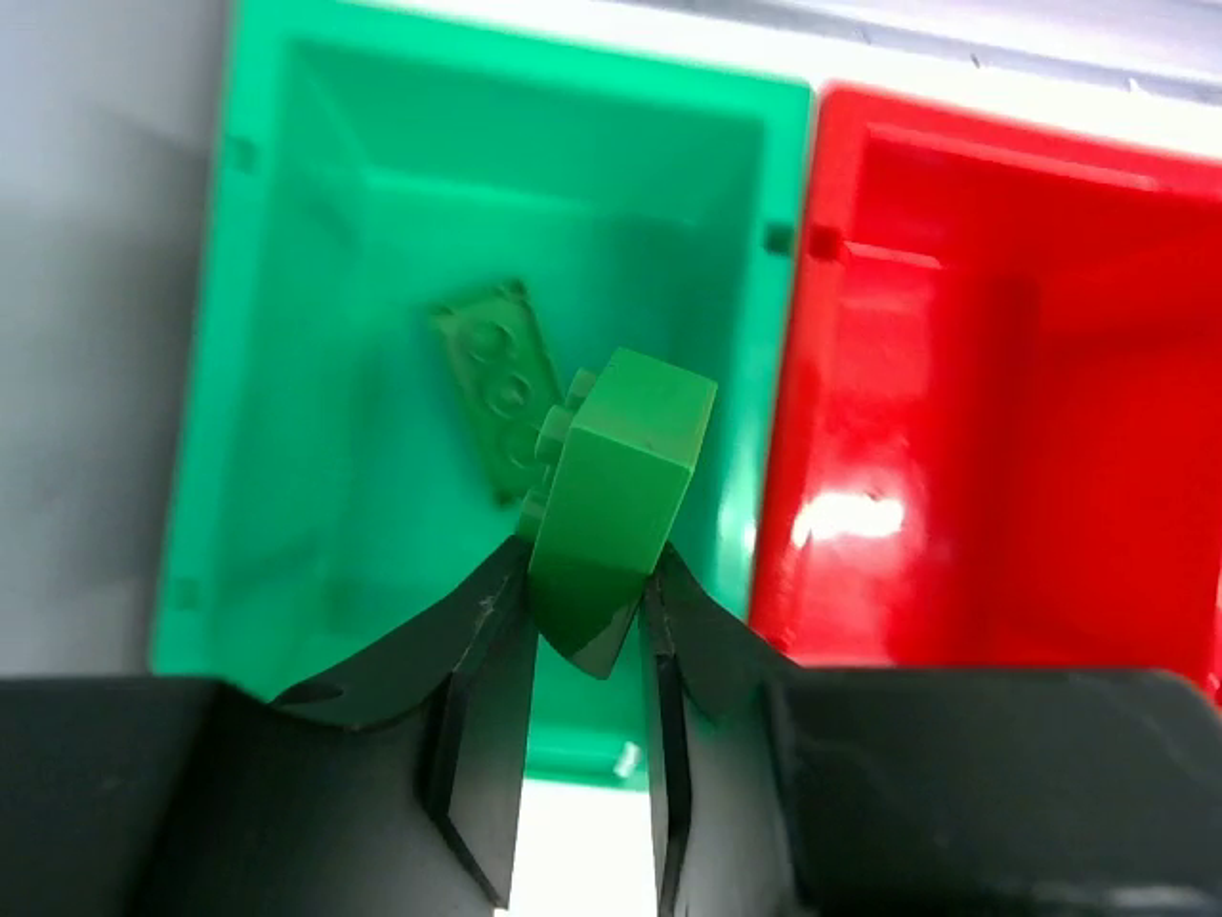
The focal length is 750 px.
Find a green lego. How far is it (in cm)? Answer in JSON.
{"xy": [617, 447], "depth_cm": 10.9}
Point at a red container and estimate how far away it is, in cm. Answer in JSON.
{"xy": [995, 472], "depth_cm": 24.2}
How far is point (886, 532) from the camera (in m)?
0.239
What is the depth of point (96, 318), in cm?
24.4
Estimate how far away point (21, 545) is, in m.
0.234
